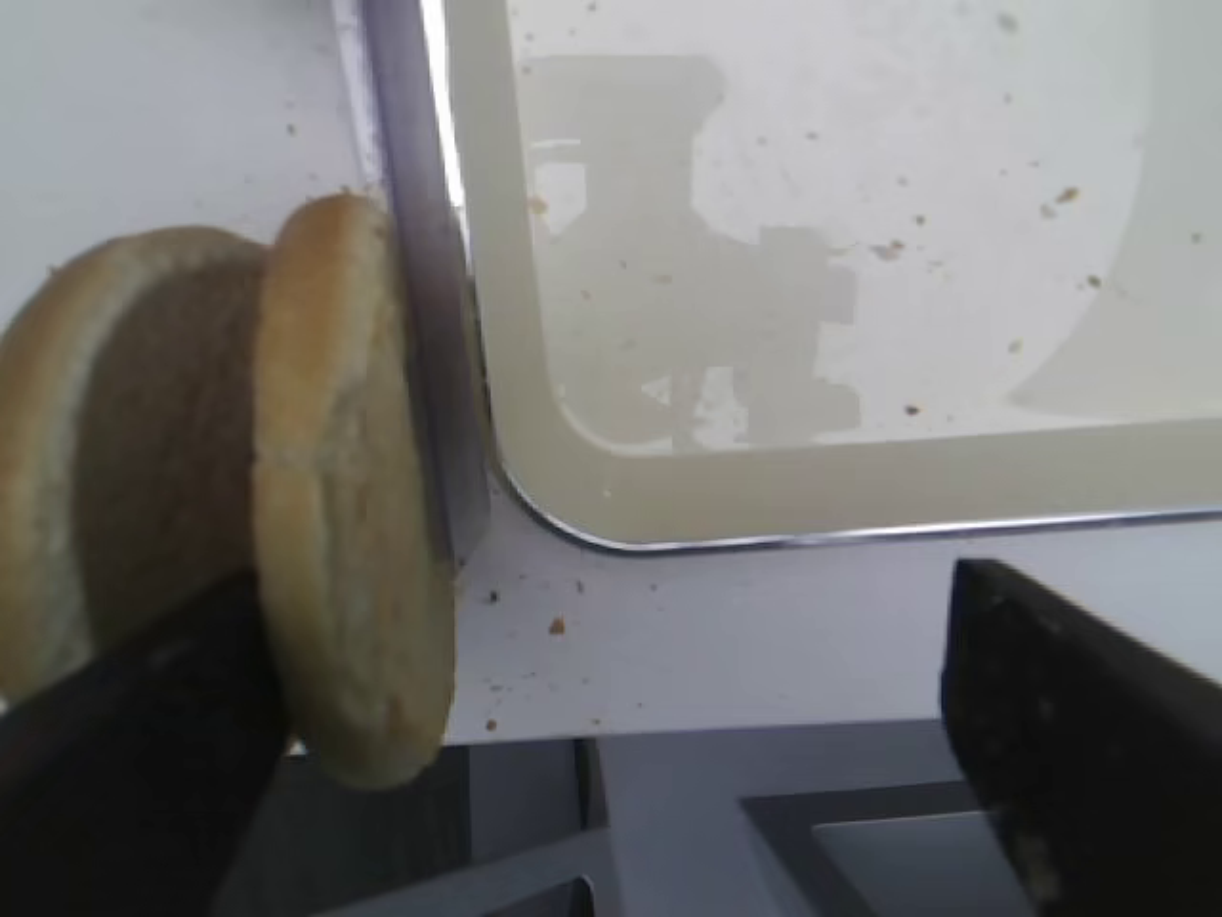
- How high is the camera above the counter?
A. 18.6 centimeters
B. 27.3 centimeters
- A. 18.6 centimeters
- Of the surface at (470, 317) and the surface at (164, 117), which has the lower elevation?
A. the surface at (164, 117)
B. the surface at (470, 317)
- A. the surface at (164, 117)
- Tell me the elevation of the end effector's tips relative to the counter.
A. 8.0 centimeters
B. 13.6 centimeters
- A. 8.0 centimeters
